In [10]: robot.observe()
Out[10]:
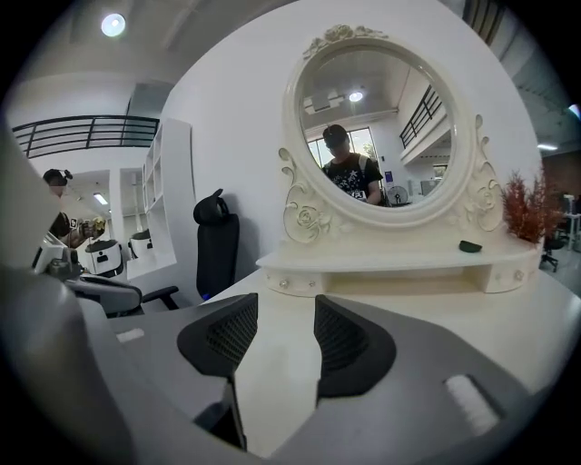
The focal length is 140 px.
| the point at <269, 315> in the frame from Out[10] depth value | 27.4 centimetres. |
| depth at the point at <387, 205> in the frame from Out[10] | 29.6 centimetres. |
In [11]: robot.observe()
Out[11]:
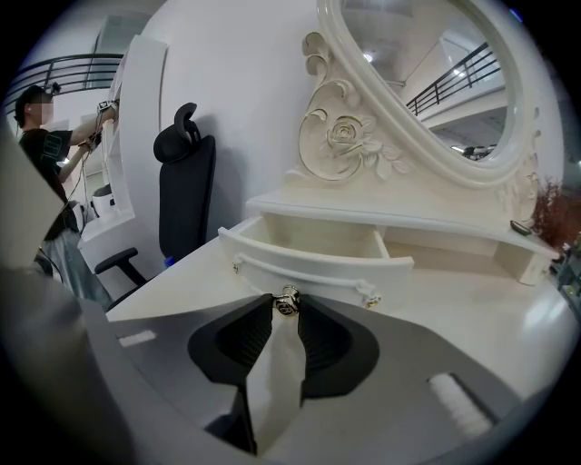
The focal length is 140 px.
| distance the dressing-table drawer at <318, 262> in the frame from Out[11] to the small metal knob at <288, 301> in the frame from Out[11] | 3.9 centimetres. |
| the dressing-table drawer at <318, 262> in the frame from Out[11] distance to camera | 10.2 centimetres. |
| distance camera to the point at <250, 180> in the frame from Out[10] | 60.2 centimetres. |
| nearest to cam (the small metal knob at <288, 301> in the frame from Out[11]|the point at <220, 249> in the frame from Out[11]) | The small metal knob at <288, 301> in the frame from Out[11]. |
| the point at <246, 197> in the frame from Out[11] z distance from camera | 42.7 centimetres. |
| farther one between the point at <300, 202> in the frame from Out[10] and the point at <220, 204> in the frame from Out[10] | The point at <220, 204> in the frame from Out[10]. |
